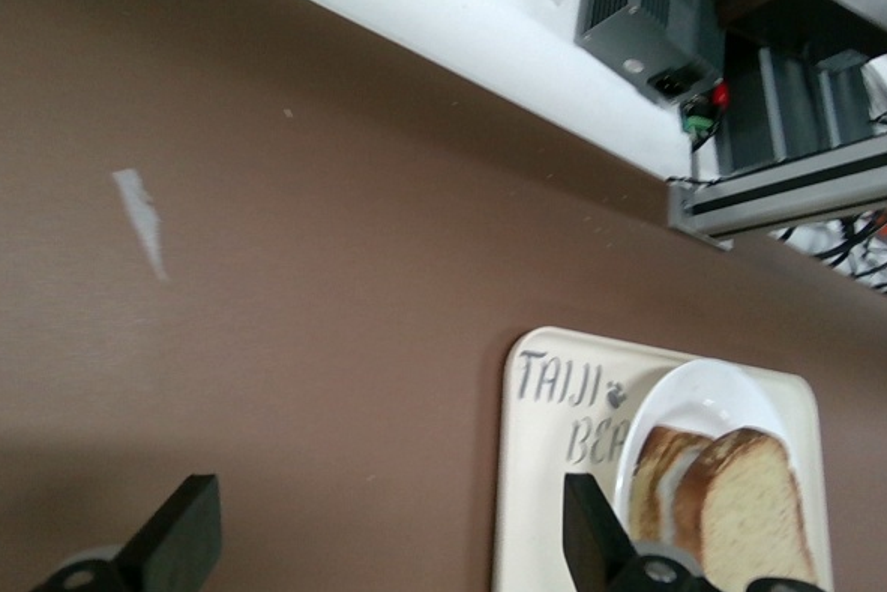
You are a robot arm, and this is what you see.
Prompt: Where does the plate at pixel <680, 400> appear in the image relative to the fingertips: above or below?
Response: In the image, the plate at pixel <680, 400> is above the fingertips.

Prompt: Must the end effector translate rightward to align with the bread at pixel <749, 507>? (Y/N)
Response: Y

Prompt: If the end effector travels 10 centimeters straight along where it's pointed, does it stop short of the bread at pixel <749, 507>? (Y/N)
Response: Y

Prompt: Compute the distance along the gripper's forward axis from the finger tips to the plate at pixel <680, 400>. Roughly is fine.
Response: 26 centimeters in the pointing direction.

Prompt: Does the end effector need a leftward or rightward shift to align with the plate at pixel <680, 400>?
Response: For the plate at pixel <680, 400>, it's right.

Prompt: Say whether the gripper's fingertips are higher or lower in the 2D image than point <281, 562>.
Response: The gripper's fingertips are higher in the 2D image.

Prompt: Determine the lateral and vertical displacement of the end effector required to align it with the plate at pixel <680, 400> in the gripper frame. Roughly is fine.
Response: Move 19 centimeters right and 6 centimeters down.

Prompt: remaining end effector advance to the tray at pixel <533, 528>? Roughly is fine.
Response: 18 centimeters more.

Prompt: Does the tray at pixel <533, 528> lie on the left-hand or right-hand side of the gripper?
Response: Right, judging by the image.

